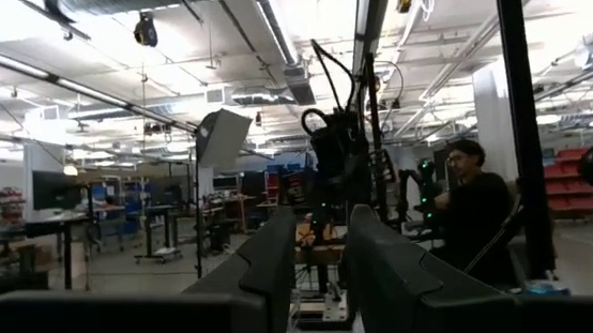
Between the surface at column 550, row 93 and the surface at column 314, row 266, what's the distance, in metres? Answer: 4.997 metres
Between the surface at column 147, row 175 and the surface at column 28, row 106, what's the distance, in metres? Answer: 1.872 metres
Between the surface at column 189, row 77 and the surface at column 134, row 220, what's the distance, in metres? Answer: 2.376 metres
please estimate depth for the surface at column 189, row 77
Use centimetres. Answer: 479.5 centimetres
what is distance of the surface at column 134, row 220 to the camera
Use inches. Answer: 210.3 inches
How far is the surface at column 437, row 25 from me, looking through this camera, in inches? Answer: 154.2 inches
